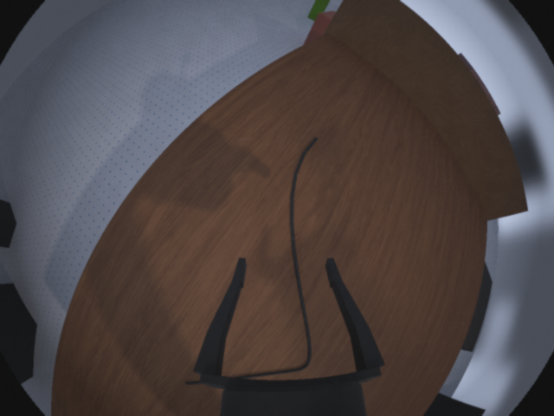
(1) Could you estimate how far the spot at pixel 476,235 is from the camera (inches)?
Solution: 16.6 inches
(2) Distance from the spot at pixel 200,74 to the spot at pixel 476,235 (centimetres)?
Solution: 172.7 centimetres
